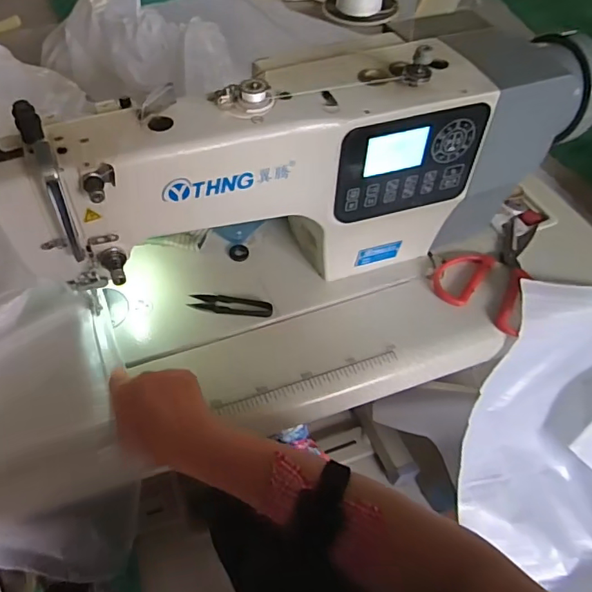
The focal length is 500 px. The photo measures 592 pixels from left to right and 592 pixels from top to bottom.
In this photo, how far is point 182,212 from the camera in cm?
44.9

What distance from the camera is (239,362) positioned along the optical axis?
54.2 cm

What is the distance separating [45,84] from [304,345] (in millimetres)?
1533

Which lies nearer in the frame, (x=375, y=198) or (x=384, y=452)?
(x=375, y=198)

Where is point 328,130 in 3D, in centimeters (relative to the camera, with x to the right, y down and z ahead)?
(2.5, -14.2, 44.0)

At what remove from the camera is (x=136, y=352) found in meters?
0.54

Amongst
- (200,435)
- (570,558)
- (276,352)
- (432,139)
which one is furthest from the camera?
(570,558)

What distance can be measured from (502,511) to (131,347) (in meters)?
0.52

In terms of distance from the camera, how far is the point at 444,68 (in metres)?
0.51

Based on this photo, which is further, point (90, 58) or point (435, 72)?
point (90, 58)

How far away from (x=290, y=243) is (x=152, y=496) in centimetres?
78.4

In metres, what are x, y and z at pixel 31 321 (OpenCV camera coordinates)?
(-0.295, 0.028, 0.516)

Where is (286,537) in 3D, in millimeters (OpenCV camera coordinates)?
(-14, 277, 569)

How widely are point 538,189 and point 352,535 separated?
0.56 meters

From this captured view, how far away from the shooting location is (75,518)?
44.5 cm

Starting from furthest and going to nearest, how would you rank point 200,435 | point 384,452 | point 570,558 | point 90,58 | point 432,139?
point 90,58, point 384,452, point 570,558, point 432,139, point 200,435

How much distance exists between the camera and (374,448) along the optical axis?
124.8cm

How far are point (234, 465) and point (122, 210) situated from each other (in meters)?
0.24

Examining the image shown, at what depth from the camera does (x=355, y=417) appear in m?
1.30

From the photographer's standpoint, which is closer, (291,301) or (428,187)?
(428,187)

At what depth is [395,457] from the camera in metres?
1.19

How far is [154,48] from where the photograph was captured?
1650mm

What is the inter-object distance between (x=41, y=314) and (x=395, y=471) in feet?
3.04
